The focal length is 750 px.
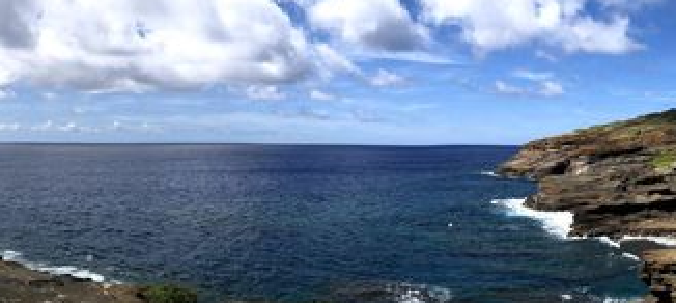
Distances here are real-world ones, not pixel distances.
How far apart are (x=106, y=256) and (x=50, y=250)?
6.96 meters

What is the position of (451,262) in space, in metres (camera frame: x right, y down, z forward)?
(10.92, 10.79, 72.85)

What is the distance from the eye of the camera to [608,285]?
62.9 m

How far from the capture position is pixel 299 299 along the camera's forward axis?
2323 inches

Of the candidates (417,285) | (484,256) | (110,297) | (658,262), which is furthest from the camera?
(484,256)

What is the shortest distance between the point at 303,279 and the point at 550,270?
73.3 ft

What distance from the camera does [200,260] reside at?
241 ft

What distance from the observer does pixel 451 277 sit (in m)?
66.7

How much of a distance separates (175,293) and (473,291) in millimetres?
26726

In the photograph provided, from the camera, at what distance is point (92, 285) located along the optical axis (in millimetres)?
38505

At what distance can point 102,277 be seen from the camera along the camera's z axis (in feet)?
215

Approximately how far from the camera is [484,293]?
60.9 meters

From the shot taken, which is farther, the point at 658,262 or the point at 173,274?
the point at 173,274

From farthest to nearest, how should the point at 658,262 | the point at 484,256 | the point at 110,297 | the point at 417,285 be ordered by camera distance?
the point at 484,256 → the point at 417,285 → the point at 658,262 → the point at 110,297

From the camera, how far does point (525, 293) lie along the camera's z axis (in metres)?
60.5

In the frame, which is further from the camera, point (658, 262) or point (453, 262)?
point (453, 262)

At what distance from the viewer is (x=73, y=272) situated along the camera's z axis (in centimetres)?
6657

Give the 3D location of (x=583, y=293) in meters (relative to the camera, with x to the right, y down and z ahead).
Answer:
(19.69, 11.43, 60.52)

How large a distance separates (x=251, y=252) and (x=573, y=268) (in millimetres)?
31605

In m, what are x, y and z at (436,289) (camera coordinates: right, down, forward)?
(8.17, 11.51, 62.48)

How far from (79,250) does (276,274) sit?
81.2 ft

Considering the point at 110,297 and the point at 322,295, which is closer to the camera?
the point at 110,297

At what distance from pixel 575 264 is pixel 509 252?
821cm
